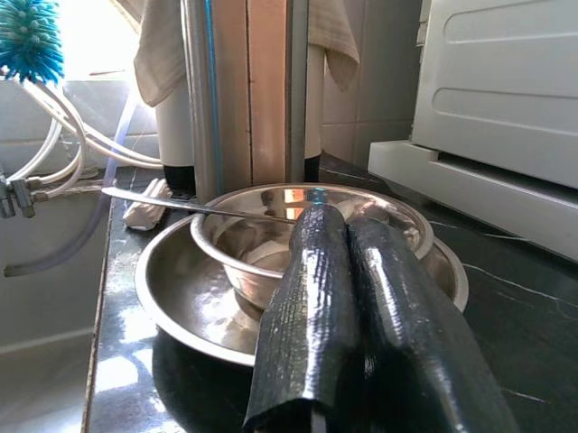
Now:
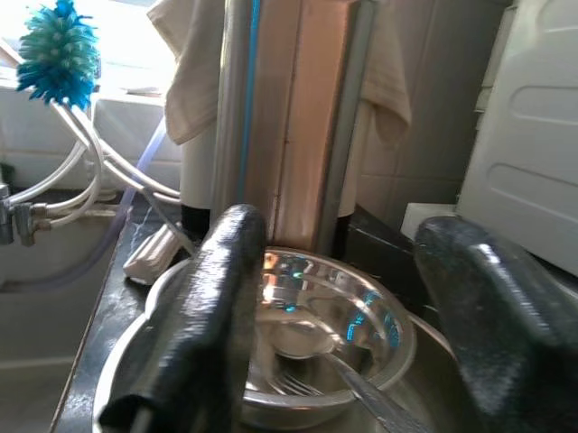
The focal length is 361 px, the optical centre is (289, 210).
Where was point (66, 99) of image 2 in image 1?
[39, 76]
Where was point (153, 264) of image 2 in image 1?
[150, 210]
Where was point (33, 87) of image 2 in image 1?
[7, 67]
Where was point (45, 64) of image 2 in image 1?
[16, 42]
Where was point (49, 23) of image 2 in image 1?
[12, 2]
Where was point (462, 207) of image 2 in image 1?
[416, 133]
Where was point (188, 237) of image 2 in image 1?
[173, 194]
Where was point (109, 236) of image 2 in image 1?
[100, 209]
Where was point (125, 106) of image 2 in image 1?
[92, 86]
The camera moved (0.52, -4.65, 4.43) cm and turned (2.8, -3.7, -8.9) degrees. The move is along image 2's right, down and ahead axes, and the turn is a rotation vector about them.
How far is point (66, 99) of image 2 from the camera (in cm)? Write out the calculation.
Same point in image 1: (39, 76)
Lens distortion: small
Without the rotation = (39, 76) rotated by (-2.8, 3.7, 8.9) degrees = (97, 67)
Disparity in y = 67 - 99 = -32 px
Pixels from centre = 67 - 210 = -143 px
Depth = (focal length · move down - pixels from centre · move ahead) / disparity = (361 · (-4.65) - (-143) · 4.43) / (-32) = (-1678.65 - (-633.49)) / (-32) = -1045.16 / (-32) = 32.7 cm
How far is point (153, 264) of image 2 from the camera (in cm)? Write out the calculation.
Same point in image 1: (150, 210)
Lens distortion: small
Without the rotation = (150, 210) rotated by (-2.8, 3.7, 8.9) degrees = (176, 208)
Disparity in y = 208 - 264 = -56 px
Pixels from centre = 208 - 210 = -2 px
Depth = (focal length · move down - pixels from centre · move ahead) / disparity = (361 · (-4.65) - (-2) · 4.43) / (-56) = (-1678.65 - (-8.86)) / (-56) = -1669.79 / (-56) = 29.8 cm
